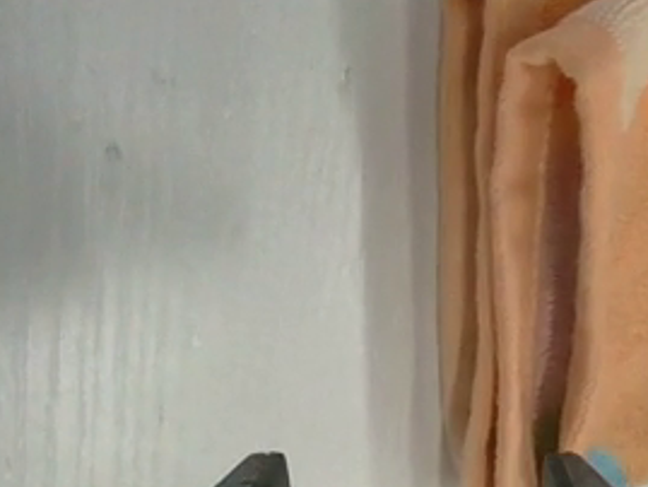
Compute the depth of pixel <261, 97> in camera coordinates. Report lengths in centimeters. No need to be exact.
The distance between the camera and pixel <261, 97> comes out to 18 cm.
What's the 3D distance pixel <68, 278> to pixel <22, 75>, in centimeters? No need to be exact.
Between pixel <68, 278> and pixel <22, 75>, the distance is 3 cm.
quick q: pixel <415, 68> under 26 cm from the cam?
yep
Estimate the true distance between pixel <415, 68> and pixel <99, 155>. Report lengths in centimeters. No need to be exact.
The estimated distance from pixel <99, 155> to pixel <415, 68> is 6 cm.
